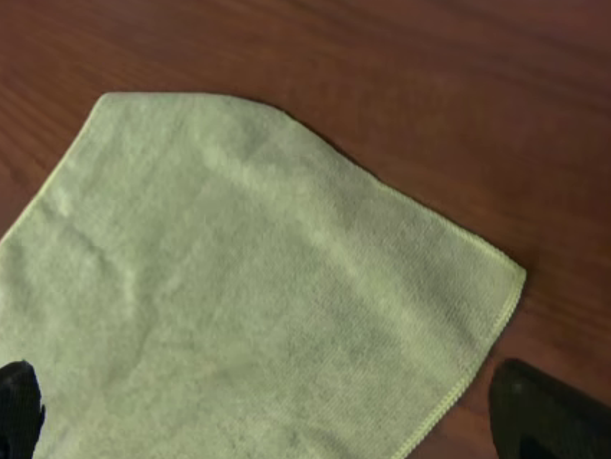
### Tell me which of the surface at (213, 451) and the surface at (99, 23) is more distant from the lens.
The surface at (99, 23)

### Determine the distance from the surface at (213, 451) to the surface at (350, 402).
~0.085 m

### How far does the surface at (324, 382) lie from the point of view of this shot?
~0.263 m

### Quick one: depth of the surface at (350, 402)?
~0.259 m

### How far off is the surface at (419, 85) from whoever took this picture?
~0.296 m

### depth from camera for the surface at (386, 238)
~0.276 m

### What's the distance from my viewpoint to the surface at (120, 169)?
~0.329 m

